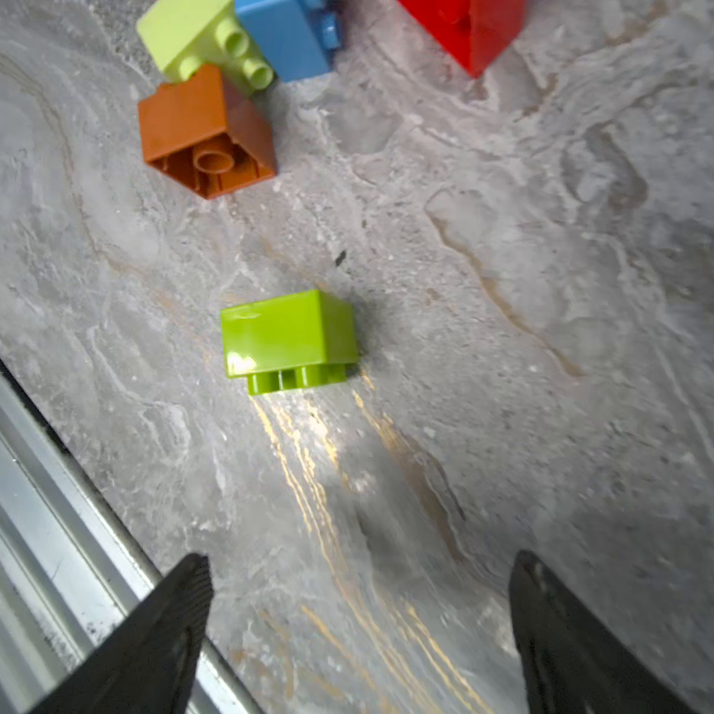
Determine whether the lime green brick located at 190,33 is within 0.068 metres of the end-effector fingertips.
A) Yes
B) No
B)
